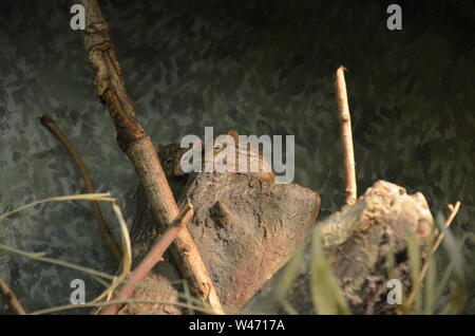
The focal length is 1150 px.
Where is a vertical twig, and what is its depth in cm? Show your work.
Pixel: (345, 135)
Edges: (340, 67), (352, 204)
Apparent size = √((352 − 340)² + (204 − 67)²) = 138 px
Real size ≈ 13.8 cm
Distance = focal length × real size / apparent size = 1150 × 13.8 / 138 = 115.0 cm
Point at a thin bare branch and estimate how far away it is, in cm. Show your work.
Pixel: (152, 257)
Edges: (107, 314), (192, 206)
Apparent size = √((192 − 107)² + (314 − 206)²) = 137 px
Real size ≈ 13.2 cm
Distance = focal length × real size / apparent size = 1150 × 13.2 / 137 = 110.8 cm
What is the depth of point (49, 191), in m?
1.647
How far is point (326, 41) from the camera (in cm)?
167.4
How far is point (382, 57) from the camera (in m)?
1.662
